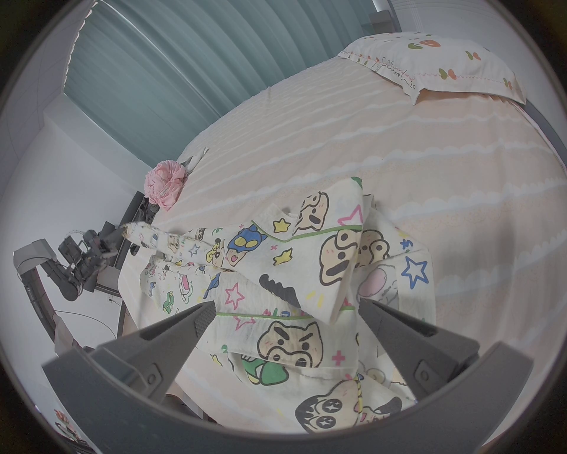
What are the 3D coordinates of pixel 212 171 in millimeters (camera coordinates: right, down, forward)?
(-222, -177, 440)

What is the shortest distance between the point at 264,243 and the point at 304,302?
0.084 m

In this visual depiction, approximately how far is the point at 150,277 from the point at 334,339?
0.470 metres

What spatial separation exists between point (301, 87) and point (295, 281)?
27.42 inches

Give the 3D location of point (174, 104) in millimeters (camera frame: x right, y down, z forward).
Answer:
(-1150, -1295, 1123)

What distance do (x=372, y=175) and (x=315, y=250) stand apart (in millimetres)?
126

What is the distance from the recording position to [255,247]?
16.4cm

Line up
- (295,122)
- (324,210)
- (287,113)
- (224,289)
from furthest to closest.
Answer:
(287,113), (295,122), (224,289), (324,210)

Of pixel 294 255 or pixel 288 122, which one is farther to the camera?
pixel 288 122

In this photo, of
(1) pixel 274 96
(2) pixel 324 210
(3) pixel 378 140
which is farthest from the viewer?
(1) pixel 274 96

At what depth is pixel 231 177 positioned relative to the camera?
13.41 inches

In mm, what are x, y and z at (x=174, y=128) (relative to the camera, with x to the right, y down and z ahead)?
(-1296, -1182, 1389)

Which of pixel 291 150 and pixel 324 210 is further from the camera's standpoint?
pixel 291 150

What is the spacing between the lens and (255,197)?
25.4cm

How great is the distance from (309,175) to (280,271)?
14.9 cm

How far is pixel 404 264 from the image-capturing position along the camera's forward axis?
109 millimetres

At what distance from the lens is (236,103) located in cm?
118.5

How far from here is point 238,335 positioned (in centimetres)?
10.6

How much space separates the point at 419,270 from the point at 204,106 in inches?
74.46

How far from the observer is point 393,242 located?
0.107m

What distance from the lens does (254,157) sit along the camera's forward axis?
0.330 meters

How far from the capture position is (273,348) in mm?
92
